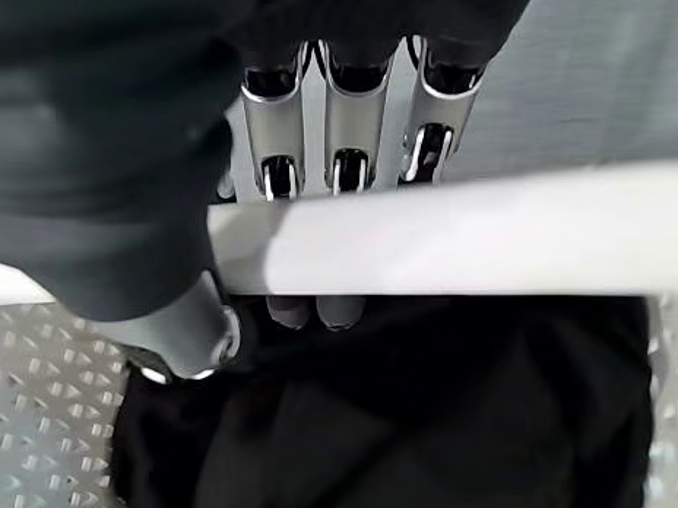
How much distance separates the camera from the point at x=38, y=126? 0.040m or so.
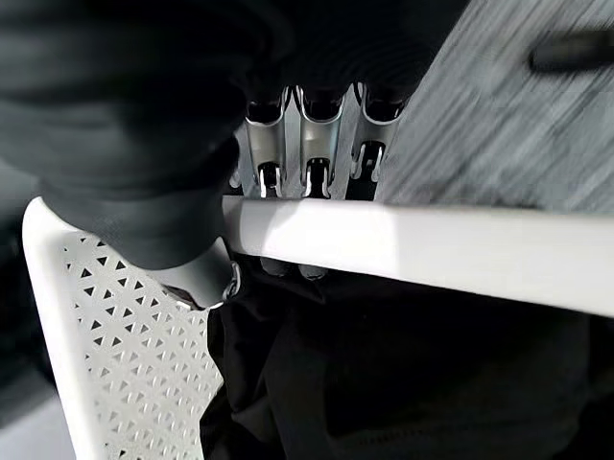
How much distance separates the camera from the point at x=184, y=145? 0.053m or so.
